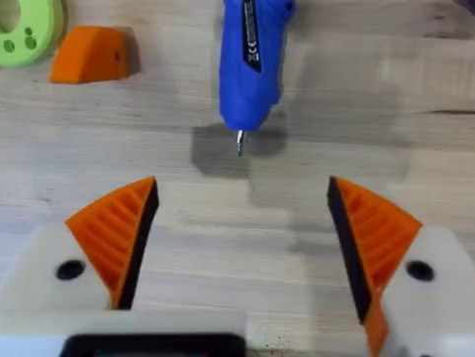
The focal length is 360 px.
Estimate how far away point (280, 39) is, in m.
0.271
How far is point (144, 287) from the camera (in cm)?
37.9
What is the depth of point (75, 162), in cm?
34.2
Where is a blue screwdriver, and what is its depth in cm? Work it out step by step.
Position in the image: (257, 19)
Edges: (220, 75), (279, 78)
Size in pixels = sqrt((279 - 220)^2 + (78 - 75)^2) = 59 px
Actual size ≈ 4.5 cm
Depth = focal length * actual size / size in pixels = 360 * 4.5 / 59 = 27.5 cm
